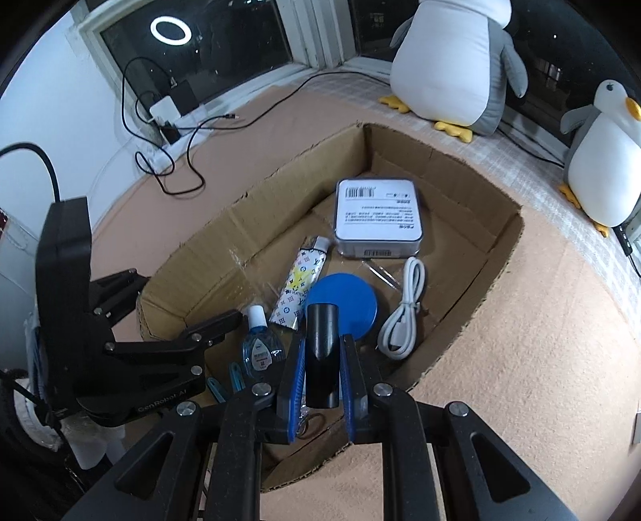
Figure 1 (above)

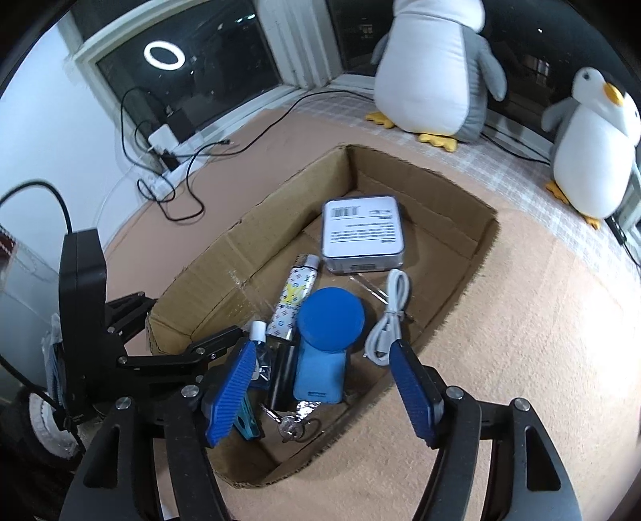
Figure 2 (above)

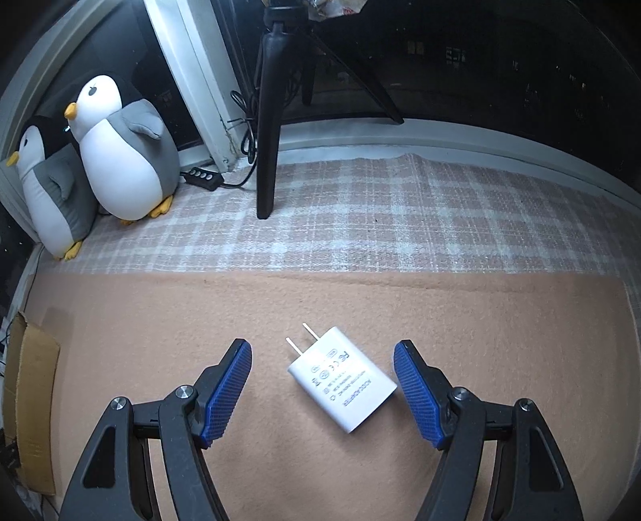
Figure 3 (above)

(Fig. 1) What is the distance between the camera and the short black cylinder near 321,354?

It's roughly 111 mm from the lens.

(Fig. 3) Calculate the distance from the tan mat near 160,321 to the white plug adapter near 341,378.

They're about 158 mm apart.

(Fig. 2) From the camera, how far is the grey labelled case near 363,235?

Roughly 201 mm.

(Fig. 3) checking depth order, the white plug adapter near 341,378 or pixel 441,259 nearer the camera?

The white plug adapter near 341,378 is nearer the lens.

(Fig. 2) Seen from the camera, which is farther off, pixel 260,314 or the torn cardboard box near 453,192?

My answer is pixel 260,314.

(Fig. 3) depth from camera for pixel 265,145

Maybe 170 mm.

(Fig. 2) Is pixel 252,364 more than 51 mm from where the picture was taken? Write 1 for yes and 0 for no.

1

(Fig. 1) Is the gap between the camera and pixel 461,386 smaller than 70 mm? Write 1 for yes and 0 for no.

0

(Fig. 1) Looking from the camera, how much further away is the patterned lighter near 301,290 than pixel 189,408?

Roughly 124 mm farther from the camera.

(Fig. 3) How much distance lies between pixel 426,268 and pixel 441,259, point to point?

Straight line: 15 mm.

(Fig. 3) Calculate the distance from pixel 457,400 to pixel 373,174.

Roughly 214 mm in a straight line.

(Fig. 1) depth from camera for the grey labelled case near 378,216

Roughly 184 mm from the viewpoint.

